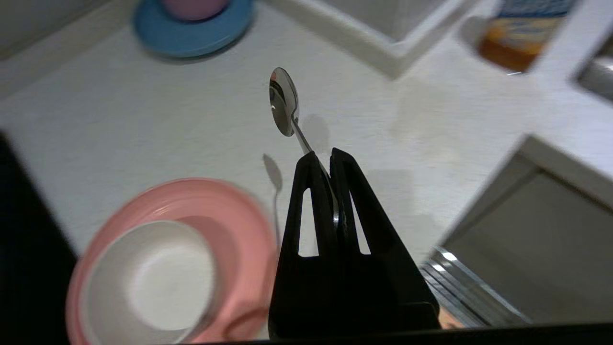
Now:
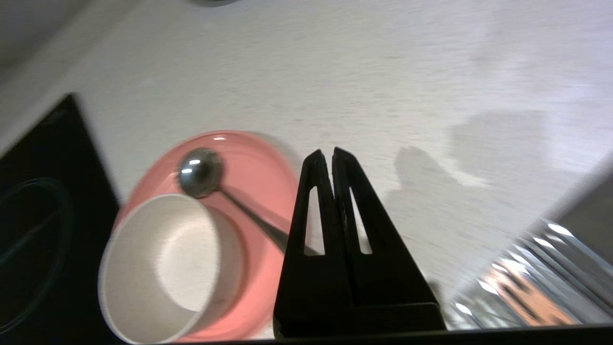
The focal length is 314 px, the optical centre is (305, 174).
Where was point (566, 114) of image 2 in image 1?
[446, 170]
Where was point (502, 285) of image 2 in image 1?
hidden
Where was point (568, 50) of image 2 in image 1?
[444, 129]
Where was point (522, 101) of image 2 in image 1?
[421, 160]
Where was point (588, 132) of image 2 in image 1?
[458, 182]
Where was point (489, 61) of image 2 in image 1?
[400, 131]
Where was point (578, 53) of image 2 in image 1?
[450, 132]
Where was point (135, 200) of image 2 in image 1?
[103, 231]
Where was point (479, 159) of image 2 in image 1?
[397, 198]
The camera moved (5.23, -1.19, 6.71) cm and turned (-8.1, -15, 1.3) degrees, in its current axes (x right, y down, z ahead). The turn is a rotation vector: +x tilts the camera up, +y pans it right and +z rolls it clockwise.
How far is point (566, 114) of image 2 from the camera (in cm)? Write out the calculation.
Same point in image 1: (446, 170)
Lens distortion: small
Without the rotation = (446, 170) rotated by (8.1, 15, -1.3) degrees = (563, 115)
Shift in x = 563 - 566 = -3 px, too small to triangulate
Depth by eye ~ 22.5 cm
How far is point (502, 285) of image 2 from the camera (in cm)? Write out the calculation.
Same point in image 1: hidden, so can't triangulate
Depth by eye ~ 20.5 cm
